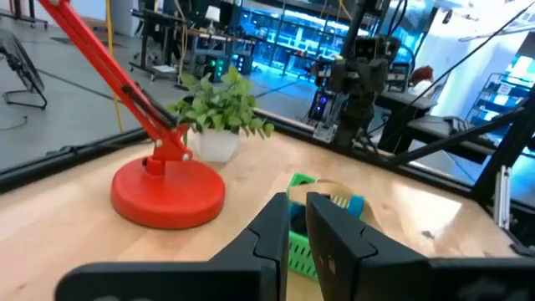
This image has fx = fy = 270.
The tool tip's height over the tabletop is 18 cm.
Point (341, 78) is 19 cm above the tabletop.
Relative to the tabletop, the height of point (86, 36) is 18 cm.
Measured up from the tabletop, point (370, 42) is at 27 cm.
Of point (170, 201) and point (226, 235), point (226, 235) is lower.
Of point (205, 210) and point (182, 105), point (182, 105) is higher.
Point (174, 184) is 3 cm above the tabletop.
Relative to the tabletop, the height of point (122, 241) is 0 cm.
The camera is 23 cm above the tabletop.
